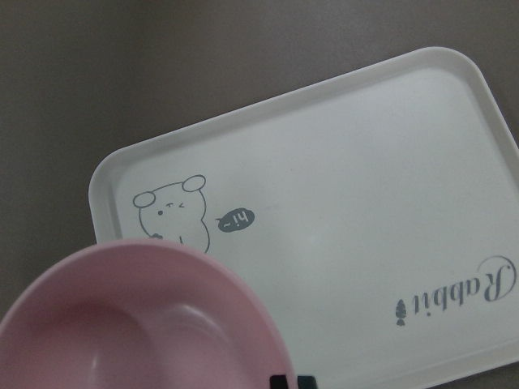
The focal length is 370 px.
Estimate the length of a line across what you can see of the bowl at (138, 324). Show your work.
Actual size ~ 12.3 cm
Edge pixels: (6, 314), (267, 314)
Size in pixels = 267 - 6 = 261 px
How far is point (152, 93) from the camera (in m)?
0.311
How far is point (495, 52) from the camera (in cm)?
28.4
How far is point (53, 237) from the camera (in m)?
0.297
